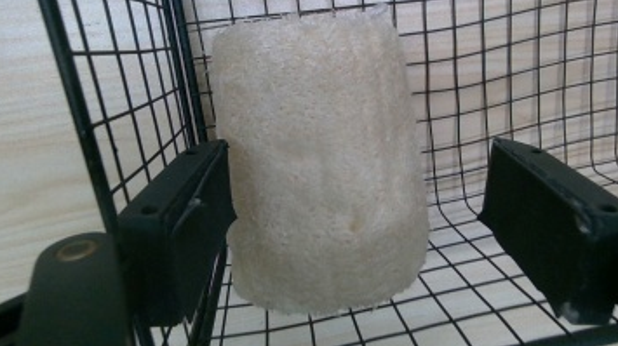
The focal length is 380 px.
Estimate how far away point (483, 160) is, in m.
0.17
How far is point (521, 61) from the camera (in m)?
0.17
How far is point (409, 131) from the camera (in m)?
0.10
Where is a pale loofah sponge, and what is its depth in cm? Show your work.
Position in the image: (328, 235)
Edges: (305, 17), (336, 309)
Size in pixels = √((336 - 305)² + (309 - 17)²) = 294 px
Actual size ≈ 7.5 cm
Distance = focal length × actual size / size in pixels = 380 × 7.5 / 294 = 9.7 cm
